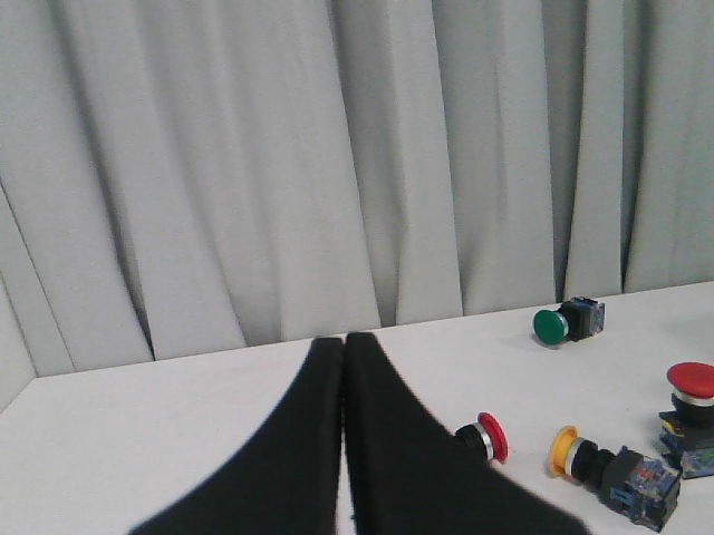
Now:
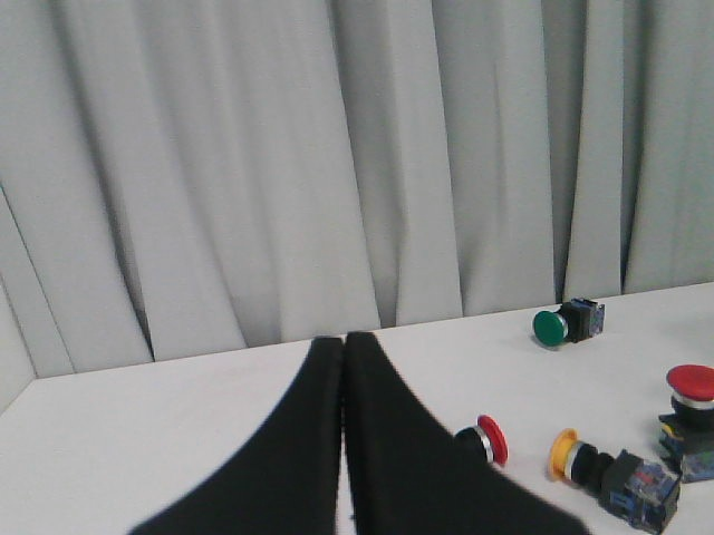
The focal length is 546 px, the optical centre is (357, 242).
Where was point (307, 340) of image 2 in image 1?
[307, 339]
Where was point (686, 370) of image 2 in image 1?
[687, 368]
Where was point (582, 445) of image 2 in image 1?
[583, 442]
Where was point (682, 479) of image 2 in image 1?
[682, 476]
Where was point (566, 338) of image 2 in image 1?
[566, 337]
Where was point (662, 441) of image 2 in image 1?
[662, 438]
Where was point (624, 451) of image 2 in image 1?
[624, 448]
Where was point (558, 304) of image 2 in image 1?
[558, 303]
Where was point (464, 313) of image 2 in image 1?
[464, 312]
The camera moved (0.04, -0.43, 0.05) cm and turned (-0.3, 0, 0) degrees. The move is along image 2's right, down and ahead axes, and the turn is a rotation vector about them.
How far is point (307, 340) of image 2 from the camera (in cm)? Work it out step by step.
Match in image 1: (307, 339)
Lens distortion: small
Without the rotation = (307, 339) rotated by (0.3, 0, 0) degrees = (307, 336)
Disparity in y = 336 - 340 = -4 px, too small to triangulate
Estimated depth ≈ 65.4 cm
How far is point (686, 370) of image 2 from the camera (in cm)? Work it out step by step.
Match in image 1: (687, 368)
Lens distortion: small
Without the rotation = (687, 368) rotated by (0.3, 0, 0) degrees = (687, 365)
Disparity in y = 365 - 370 = -5 px, too small to triangulate
Estimated depth ≈ 38.7 cm
